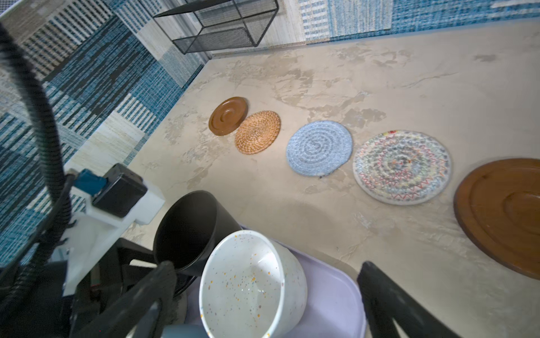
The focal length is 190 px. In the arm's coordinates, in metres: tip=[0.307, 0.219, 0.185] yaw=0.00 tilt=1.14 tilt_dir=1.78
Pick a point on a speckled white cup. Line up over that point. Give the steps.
Speckled white cup: pixel (254, 286)
Where the gripper would land: (325, 297)
Error right in the picture ≈ -0.093 m
Error up in the picture ≈ 0.014 m
Picture right, in the arm's axes = (cos(yaw), sin(yaw)) = (cos(0.00), sin(0.00)) = (1.000, 0.000)
Picture up, in the arm's axes = (-sin(yaw), cos(yaw)) = (0.000, 1.000)
Move = error right × picture right + error up × picture up = -0.093 × (1.000, 0.000) + 0.014 × (0.000, 1.000) = (-0.093, 0.014) m
Target = tip + move = (0.307, 0.219) + (-0.093, 0.014) = (0.214, 0.233) m
Length of the move = √((-0.093)² + 0.014²) = 0.094 m
Lined up to begin with (within 0.02 m)? 0.094 ≥ 0.02, so no
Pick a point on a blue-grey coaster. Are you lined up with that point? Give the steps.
Blue-grey coaster: pixel (319, 147)
Where the gripper would land: (325, 297)
Error right in the picture ≈ 0.028 m (as if seen from straight overhead; perspective puts the point's pixel left of the landing spot)
Error up in the picture ≈ 0.194 m
Picture right, in the arm's axes = (cos(yaw), sin(yaw)) = (cos(0.00), sin(0.00)) = (1.000, 0.000)
Picture up, in the arm's axes = (-sin(yaw), cos(yaw)) = (0.000, 1.000)
Move = error right × picture right + error up × picture up = 0.028 × (1.000, 0.000) + 0.194 × (0.000, 1.000) = (0.028, 0.194) m
Target = tip + move = (0.307, 0.219) + (0.028, 0.194) = (0.335, 0.413) m
Length of the move = √(0.028² + 0.194²) = 0.196 m
Lined up (within 0.02 m)? 0.196 ≥ 0.02, so no
